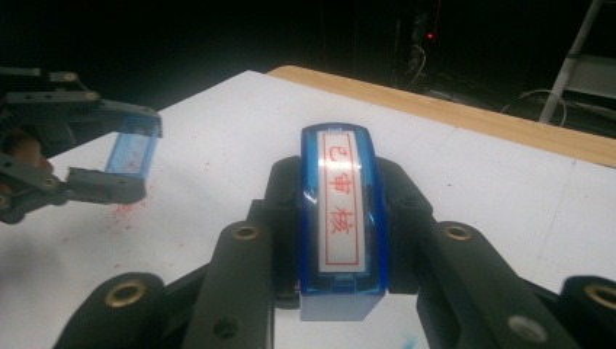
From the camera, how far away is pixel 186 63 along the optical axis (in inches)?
33.62

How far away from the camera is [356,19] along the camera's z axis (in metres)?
1.385

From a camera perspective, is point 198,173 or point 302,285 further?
point 198,173

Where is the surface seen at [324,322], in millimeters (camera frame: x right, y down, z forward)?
(12, 99, 212)

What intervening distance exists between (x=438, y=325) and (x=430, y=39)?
1.968 metres

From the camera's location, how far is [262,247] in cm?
6.7

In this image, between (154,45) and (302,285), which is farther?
(154,45)

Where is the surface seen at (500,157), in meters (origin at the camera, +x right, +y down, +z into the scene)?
(0.204, -0.017, 0.332)

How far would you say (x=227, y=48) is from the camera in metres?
0.985

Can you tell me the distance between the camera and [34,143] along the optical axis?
0.224 m

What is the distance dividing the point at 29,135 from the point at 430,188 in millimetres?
330

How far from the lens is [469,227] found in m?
0.073

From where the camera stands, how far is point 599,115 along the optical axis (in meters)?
1.293

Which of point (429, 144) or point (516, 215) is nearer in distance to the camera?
point (516, 215)

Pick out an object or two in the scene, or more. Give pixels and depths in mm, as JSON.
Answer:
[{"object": "cap", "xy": [134, 149], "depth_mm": 212}]

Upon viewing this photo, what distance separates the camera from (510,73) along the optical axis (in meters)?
1.490

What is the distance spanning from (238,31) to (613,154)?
98.5 cm

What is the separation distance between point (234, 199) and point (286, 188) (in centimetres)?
24.1
